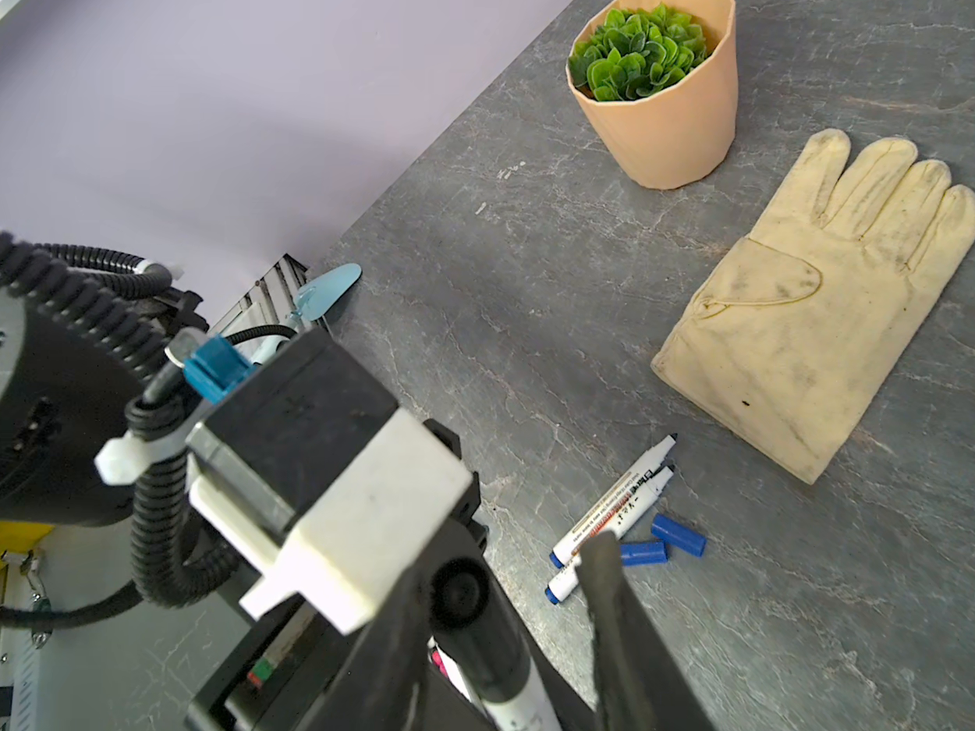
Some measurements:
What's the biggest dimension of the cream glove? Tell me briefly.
It comes to about 238 mm.
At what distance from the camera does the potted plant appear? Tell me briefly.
I'd say 416 mm.
